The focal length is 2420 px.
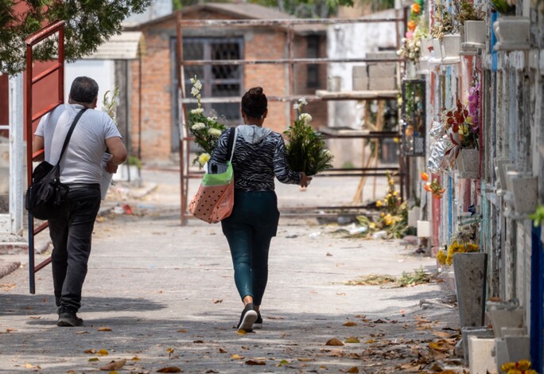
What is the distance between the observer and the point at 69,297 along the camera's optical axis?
17953mm

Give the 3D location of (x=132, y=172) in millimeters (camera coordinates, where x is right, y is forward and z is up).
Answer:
(-3032, 52594, 320)

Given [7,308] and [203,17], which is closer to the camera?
[7,308]

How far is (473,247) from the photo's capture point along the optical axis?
54.0 ft

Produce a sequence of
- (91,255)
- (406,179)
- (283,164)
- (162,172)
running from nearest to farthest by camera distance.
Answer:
(283,164) → (91,255) → (406,179) → (162,172)

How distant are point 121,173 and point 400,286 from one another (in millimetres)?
28366

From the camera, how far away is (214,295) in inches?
870

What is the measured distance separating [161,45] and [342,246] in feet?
121

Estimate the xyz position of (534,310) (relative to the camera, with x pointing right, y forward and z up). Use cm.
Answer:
(134, 1237, -63)

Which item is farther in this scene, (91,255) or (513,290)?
(91,255)

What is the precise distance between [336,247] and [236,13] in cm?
3734

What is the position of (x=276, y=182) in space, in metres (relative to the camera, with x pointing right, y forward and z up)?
(0.10, 54.34, 0.10)

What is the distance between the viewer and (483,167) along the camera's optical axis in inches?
685

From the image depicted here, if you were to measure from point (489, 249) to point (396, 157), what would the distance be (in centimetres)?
5099

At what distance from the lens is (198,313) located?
19.8 meters

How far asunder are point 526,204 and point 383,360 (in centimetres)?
348

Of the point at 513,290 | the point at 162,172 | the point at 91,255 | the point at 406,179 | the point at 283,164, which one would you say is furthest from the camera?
the point at 162,172

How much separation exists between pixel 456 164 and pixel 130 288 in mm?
4845

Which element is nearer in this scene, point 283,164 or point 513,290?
point 513,290

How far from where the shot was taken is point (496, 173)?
14695 millimetres

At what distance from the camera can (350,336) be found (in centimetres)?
1731

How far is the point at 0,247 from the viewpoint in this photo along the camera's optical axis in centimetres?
2862

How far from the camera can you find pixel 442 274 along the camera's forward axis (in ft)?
76.9
